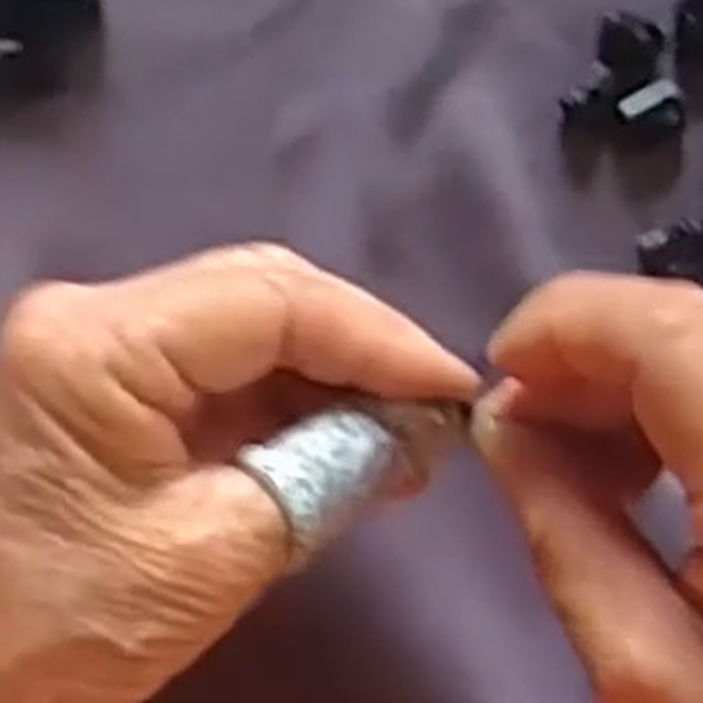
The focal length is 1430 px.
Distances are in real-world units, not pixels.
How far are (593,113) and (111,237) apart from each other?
0.11m

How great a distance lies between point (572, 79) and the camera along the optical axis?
325 millimetres

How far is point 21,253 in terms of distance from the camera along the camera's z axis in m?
0.31

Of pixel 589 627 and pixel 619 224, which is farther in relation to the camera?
pixel 619 224

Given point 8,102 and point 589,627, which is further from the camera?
point 8,102

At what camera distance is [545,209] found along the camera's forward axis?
328 millimetres

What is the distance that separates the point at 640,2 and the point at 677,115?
0.03 m

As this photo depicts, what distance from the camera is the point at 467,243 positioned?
0.33m

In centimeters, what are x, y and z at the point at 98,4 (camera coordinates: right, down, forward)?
(-5.5, -7.6, 31.0)

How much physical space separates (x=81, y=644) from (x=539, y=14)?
0.17 m

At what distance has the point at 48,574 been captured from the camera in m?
0.24

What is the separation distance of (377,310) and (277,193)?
0.06 metres

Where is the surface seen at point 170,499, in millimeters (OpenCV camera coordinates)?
(-32, 26, 255)

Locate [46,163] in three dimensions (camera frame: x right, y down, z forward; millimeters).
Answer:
(-67, -41, 312)

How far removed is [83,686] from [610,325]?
0.11 meters

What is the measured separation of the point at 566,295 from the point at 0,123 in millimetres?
135

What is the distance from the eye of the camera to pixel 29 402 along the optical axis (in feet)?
0.79

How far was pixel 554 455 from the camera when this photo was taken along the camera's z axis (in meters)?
0.27

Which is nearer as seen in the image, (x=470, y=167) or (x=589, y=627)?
(x=589, y=627)

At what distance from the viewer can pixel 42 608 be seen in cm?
24.4

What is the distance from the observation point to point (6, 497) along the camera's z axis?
24.5 cm
